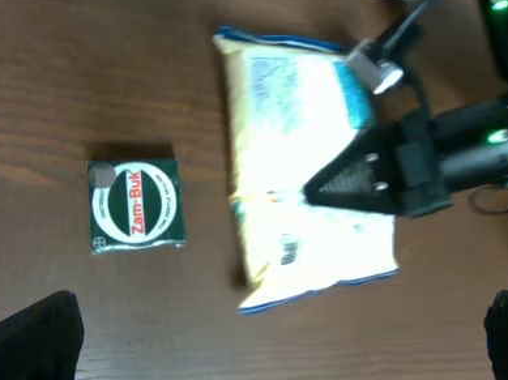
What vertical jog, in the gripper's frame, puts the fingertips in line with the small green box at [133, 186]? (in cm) down 7.0 centimetres
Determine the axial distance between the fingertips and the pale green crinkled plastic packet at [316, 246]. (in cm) roughly 19.5 centimetres
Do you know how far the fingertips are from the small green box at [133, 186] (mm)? roughly 225 millimetres
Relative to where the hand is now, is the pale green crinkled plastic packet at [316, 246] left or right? right
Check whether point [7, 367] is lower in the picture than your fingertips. yes
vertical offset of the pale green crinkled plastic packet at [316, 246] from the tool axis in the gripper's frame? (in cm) down 12.6 centimetres
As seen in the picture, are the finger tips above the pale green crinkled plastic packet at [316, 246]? no
